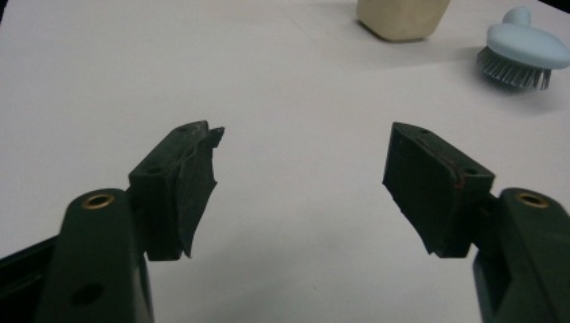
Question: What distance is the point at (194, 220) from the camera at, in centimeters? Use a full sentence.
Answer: Looking through the camera, the point at (194, 220) is about 9.0 centimetres away.

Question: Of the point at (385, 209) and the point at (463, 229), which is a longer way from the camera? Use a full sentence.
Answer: Between the point at (463, 229) and the point at (385, 209), the one that lies farther from the camera is the point at (385, 209).

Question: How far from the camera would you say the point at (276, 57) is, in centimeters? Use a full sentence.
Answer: Measured from the camera, the point at (276, 57) is 28.2 centimetres away.

